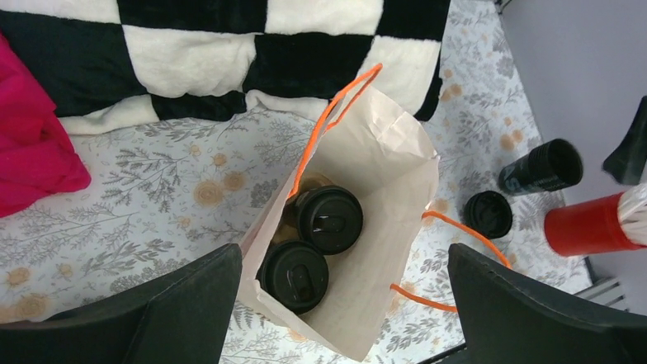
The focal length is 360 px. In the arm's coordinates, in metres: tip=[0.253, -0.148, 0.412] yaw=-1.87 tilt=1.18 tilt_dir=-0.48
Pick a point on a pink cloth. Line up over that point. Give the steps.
Pink cloth: at (42, 168)
Going straight down, the gripper lands at: (241, 285)
Offset right in the picture ~ -0.236 m
Offset up in the picture ~ 0.123 m
Picture right, in the arm's axes = (cos(yaw), sin(yaw)) = (cos(-1.87), sin(-1.87)) = (-0.295, -0.956)
Picture up, in the arm's axes = (-sin(yaw), cos(yaw)) = (0.956, -0.295)
Move = offset right * picture right + offset up * picture up = -0.236 * (-0.295, -0.956) + 0.123 * (0.956, -0.295) = (0.187, 0.189) m
Target = tip + move = (0.253, -0.148) + (0.187, 0.189) = (0.440, 0.041) m
Distance to move = sqrt(0.187**2 + 0.189**2) = 0.266 m
Lined up to begin with (within 0.02 m)? 0.266 >= 0.02, so no
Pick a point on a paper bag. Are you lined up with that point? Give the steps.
Paper bag: at (375, 154)
Going straight down, the gripper lands at: (241, 285)
Offset right in the picture ~ 0.115 m
Offset up in the picture ~ 0.140 m
Picture right, in the arm's axes = (cos(yaw), sin(yaw)) = (cos(-1.87), sin(-1.87)) = (-0.295, -0.956)
Picture up, in the arm's axes = (-sin(yaw), cos(yaw)) = (0.956, -0.295)
Move = offset right * picture right + offset up * picture up = 0.115 * (-0.295, -0.956) + 0.140 * (0.956, -0.295) = (0.100, -0.151) m
Target = tip + move = (0.253, -0.148) + (0.100, -0.151) = (0.353, -0.299) m
Distance to move = sqrt(0.100**2 + (-0.151)**2) = 0.181 m
Lined up (within 0.02 m)? 0.181 >= 0.02, so no
